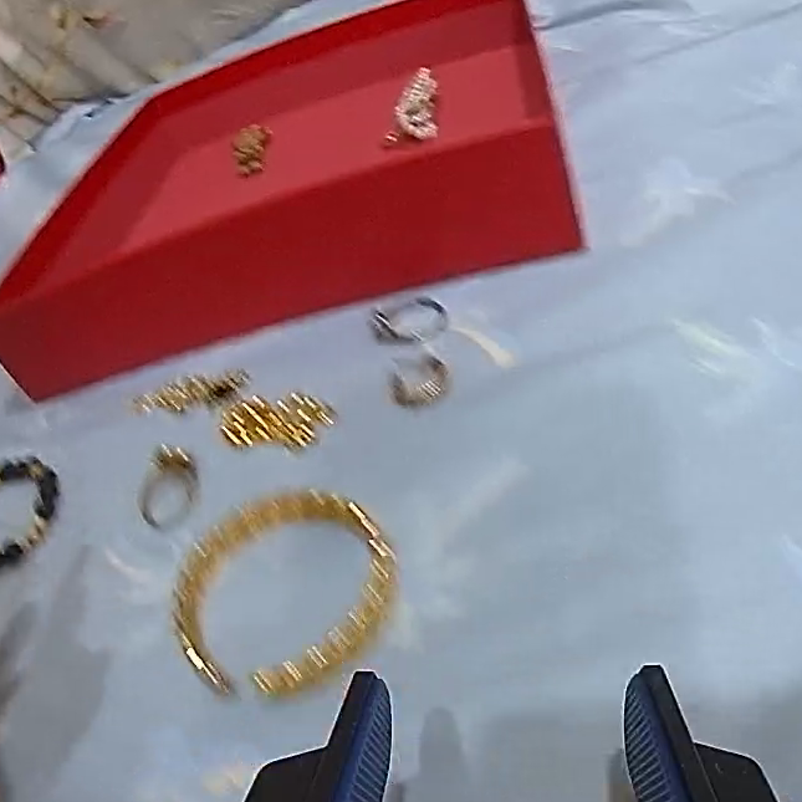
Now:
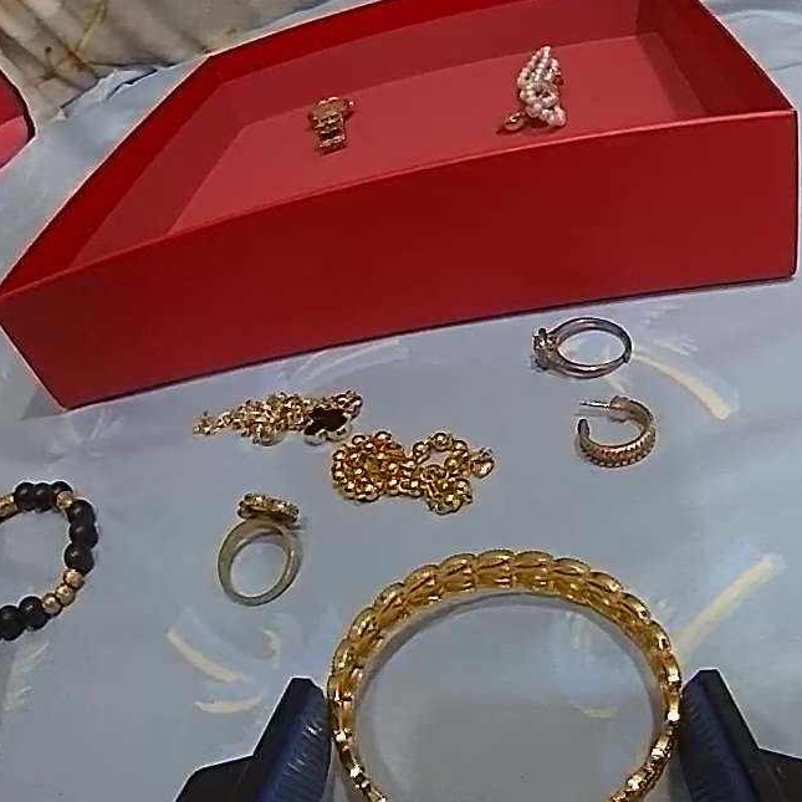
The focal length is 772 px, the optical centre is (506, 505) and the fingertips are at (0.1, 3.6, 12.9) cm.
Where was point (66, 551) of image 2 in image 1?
[36, 506]
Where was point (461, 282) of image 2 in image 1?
[342, 275]
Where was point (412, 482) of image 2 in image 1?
[276, 432]
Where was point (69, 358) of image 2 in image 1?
[38, 362]
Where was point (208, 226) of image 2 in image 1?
[151, 245]
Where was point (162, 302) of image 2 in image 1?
[103, 314]
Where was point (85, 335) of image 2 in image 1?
[51, 342]
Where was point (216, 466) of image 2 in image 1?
[144, 434]
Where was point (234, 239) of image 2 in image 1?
[171, 254]
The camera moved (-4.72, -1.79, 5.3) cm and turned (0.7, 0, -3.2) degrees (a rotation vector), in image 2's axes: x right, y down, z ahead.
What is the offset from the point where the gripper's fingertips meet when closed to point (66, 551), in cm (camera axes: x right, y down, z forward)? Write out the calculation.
In image 1: (36, 506)
Lens distortion: too large to triangulate
Estimated depth: about 17.9 cm
Right of the camera: about -11.6 cm
Down from the camera: about 1.2 cm
From the fingertips = (right, down, depth) - fingertips = (-11.6, 1.2, 17.9) - (0.1, 3.6, 12.9) = (-11.7, -2.4, 5.0) cm
Between the fingers? no
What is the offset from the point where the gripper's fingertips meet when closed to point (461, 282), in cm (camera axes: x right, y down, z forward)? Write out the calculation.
In image 1: (342, 275)
Lens distortion: too large to triangulate
Estimated depth: about 19.8 cm
Right of the camera: about -1.2 cm
Down from the camera: about -5.9 cm
From the fingertips = (right, down, depth) - fingertips = (-1.2, -5.9, 19.8) - (0.1, 3.6, 12.9) = (-1.3, -9.5, 6.9) cm
Between the fingers? no
